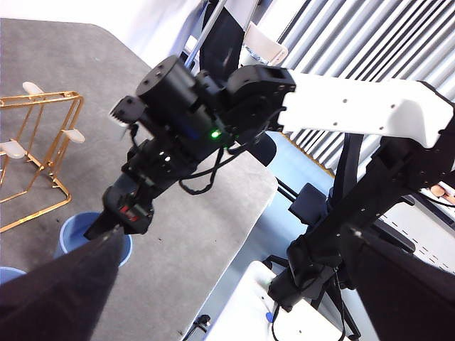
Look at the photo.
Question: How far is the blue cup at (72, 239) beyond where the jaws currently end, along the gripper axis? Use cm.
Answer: Approx. 23.7 centimetres.

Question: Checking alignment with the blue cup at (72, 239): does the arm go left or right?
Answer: I'd say left.

